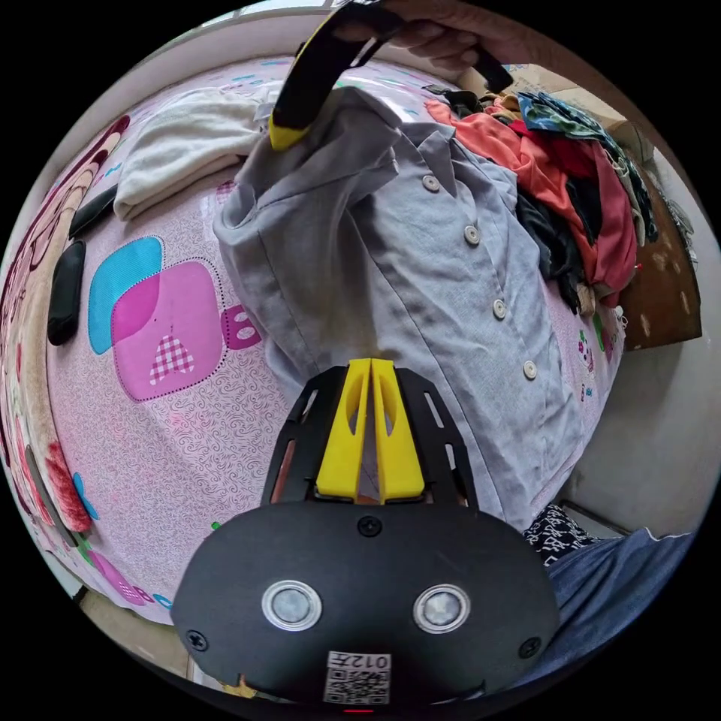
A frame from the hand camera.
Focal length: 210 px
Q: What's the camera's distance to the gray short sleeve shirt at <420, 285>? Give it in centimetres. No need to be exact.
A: 19 cm
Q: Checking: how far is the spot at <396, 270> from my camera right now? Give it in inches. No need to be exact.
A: 7 in
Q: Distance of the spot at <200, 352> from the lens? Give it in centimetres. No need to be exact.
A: 15 cm
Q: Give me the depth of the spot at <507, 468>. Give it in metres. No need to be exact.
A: 0.18 m
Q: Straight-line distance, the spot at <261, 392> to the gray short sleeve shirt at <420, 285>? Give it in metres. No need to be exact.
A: 0.17 m
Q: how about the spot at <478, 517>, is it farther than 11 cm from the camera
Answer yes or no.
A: no
